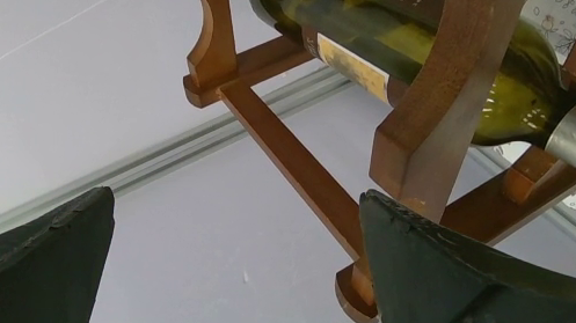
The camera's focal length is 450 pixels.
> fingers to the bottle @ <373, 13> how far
approximately 16.8 cm
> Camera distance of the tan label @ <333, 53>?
approximately 29.3 cm
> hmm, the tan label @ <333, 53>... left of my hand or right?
right
